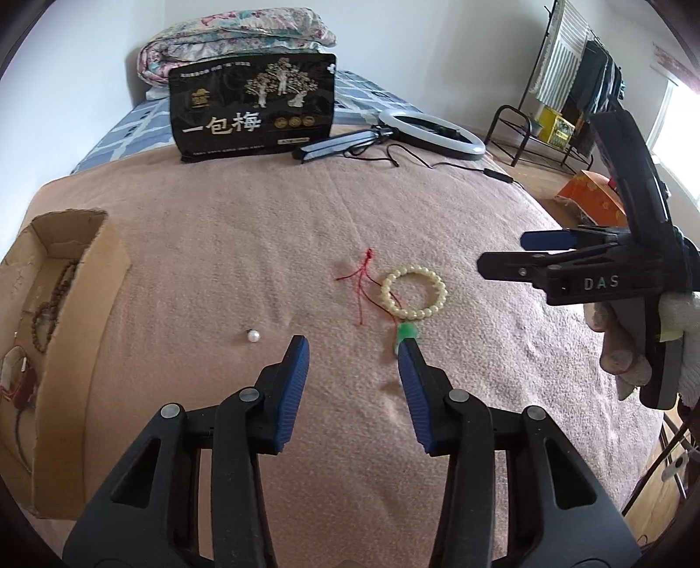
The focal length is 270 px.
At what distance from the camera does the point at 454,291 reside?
243mm

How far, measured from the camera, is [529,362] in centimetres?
20.4

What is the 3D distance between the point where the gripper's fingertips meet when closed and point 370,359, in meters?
0.07

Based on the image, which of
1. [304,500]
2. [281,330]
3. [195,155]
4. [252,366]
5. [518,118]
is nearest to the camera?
[304,500]

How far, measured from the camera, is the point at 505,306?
240 mm

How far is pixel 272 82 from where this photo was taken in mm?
285

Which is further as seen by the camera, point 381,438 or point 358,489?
point 381,438

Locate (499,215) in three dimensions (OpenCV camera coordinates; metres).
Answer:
(0.225, -0.091, 0.357)

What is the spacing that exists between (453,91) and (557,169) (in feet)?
4.39

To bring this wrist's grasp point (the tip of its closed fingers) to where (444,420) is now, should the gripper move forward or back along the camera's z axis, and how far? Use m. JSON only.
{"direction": "back", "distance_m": 0.061}

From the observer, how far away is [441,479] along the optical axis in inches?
5.31

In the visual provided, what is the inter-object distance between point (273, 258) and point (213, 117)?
9.48 inches

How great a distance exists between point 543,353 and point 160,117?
0.91 m

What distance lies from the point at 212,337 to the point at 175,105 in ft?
1.05

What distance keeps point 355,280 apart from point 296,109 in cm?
26.5

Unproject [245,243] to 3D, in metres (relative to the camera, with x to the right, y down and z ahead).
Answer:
(-0.100, -0.030, 0.241)

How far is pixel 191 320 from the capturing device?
182 millimetres

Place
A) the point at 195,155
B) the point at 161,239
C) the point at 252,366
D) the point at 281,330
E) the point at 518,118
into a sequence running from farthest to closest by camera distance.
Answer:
the point at 518,118 → the point at 195,155 → the point at 161,239 → the point at 281,330 → the point at 252,366

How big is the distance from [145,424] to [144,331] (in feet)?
0.25

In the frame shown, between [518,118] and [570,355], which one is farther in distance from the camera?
[518,118]

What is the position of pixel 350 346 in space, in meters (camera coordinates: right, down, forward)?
(0.000, 0.052, 0.193)

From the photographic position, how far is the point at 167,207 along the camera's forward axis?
10.16 inches

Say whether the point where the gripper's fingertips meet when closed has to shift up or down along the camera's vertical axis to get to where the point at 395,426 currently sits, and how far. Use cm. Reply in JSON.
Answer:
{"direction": "down", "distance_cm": 6.6}

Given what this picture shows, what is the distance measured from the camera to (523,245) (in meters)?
0.22

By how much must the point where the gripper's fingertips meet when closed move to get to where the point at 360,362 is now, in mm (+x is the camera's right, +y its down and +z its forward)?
(7, 27, 55)

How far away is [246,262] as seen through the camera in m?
0.23

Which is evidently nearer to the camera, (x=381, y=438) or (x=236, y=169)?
(x=381, y=438)
